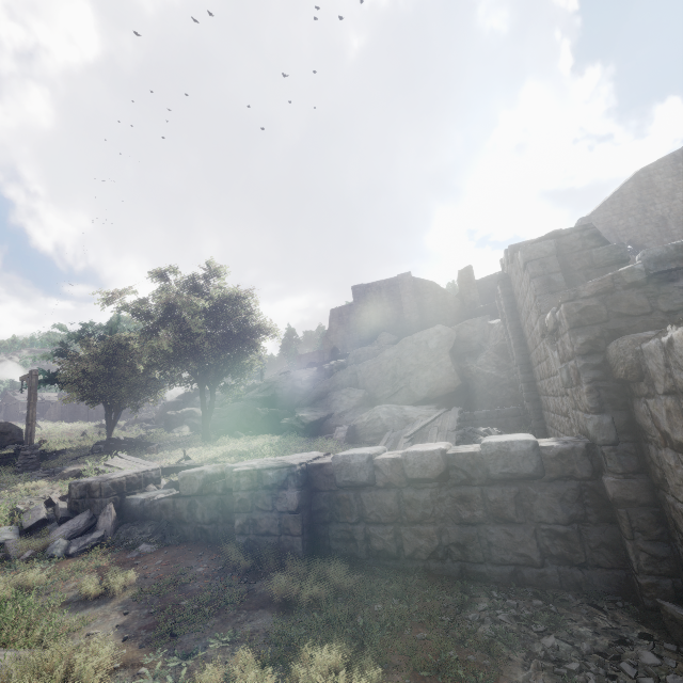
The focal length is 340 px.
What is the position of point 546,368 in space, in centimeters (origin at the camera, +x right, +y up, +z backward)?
(540, -71, -897)

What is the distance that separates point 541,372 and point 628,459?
700cm

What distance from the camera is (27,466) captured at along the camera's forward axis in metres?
15.6

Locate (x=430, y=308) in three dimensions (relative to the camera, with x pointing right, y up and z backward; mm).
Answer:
(8199, 2995, -31422)

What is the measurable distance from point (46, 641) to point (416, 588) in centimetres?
423

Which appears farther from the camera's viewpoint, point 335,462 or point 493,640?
point 335,462

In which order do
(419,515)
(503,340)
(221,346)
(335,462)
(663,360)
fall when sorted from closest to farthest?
(663,360)
(419,515)
(335,462)
(503,340)
(221,346)

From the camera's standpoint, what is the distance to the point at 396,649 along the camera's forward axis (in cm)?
330

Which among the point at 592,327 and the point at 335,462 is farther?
the point at 335,462

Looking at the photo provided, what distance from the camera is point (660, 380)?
9.47ft

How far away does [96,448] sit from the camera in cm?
2180

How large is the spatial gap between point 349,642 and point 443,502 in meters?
2.01

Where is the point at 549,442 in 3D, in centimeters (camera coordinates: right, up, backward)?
(277, -135, -456)

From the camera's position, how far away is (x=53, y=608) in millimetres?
3994

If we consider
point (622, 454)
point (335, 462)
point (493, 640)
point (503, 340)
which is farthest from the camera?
point (503, 340)

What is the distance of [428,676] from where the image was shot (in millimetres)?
2955

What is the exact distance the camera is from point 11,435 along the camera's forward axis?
3111cm

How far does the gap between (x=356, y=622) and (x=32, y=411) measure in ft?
64.1

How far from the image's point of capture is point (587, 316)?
13.2 feet

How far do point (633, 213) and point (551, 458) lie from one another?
109 feet

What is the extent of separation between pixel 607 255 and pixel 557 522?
21.7 ft

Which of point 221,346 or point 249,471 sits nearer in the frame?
point 249,471

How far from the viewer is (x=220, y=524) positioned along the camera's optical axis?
243 inches
